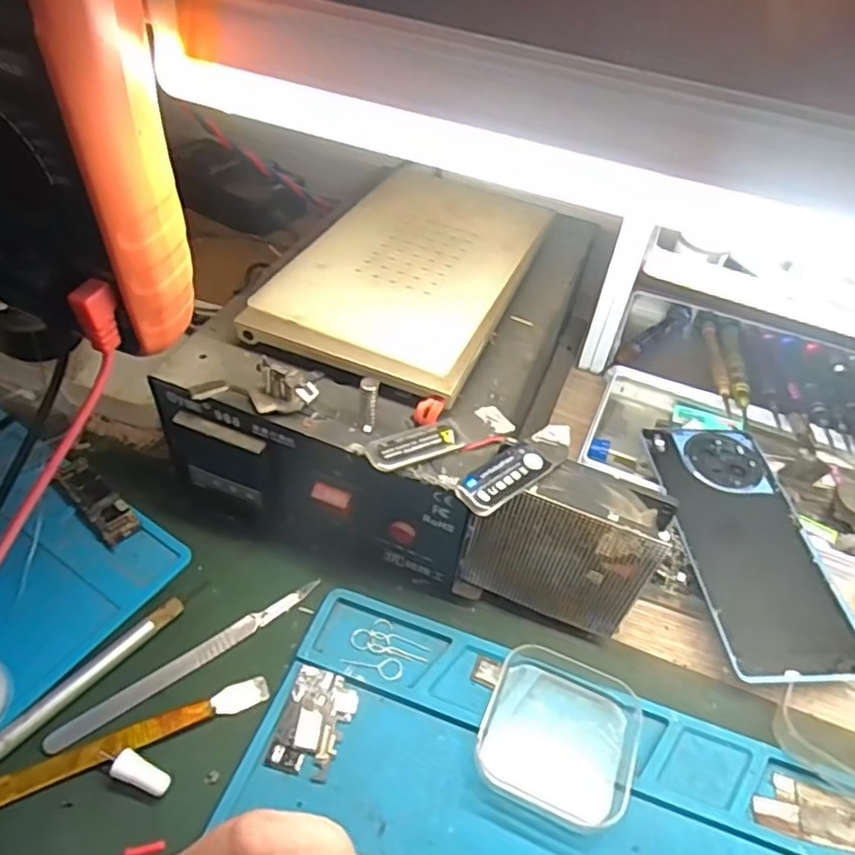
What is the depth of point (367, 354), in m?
0.330
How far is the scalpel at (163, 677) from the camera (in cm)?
30.3
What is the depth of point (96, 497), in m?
0.348
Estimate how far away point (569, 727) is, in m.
0.276
